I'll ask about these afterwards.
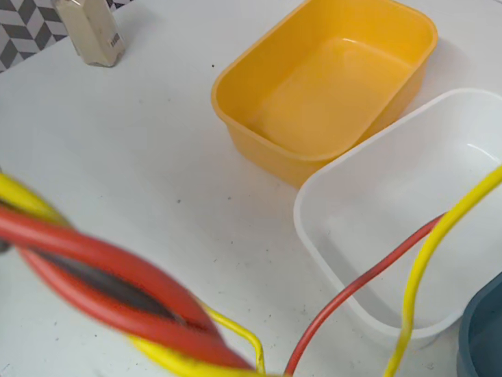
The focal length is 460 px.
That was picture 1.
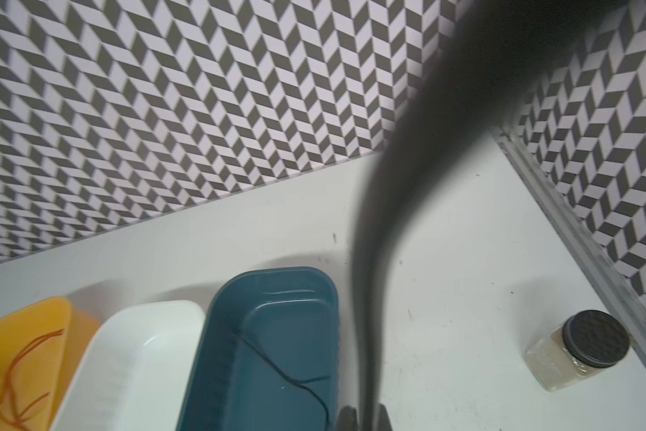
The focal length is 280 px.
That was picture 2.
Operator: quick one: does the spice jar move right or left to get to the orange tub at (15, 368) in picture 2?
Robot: left
